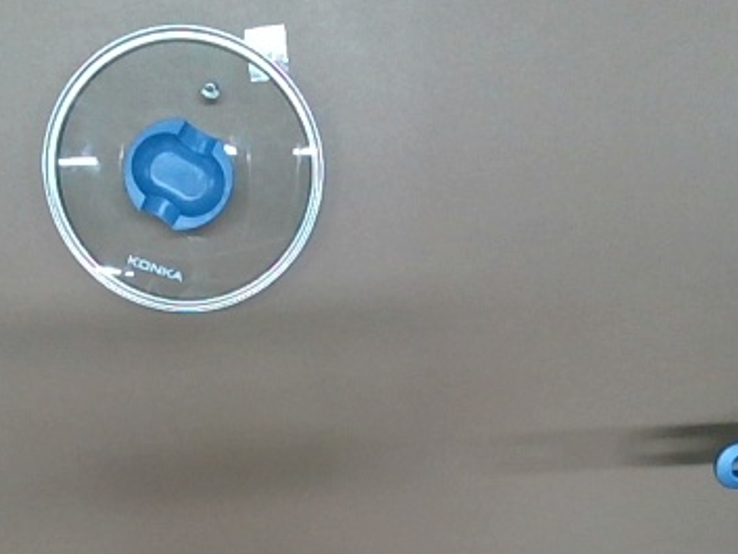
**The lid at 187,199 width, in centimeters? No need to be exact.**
about 17 cm

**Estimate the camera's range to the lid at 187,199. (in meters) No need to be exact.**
about 0.45 m

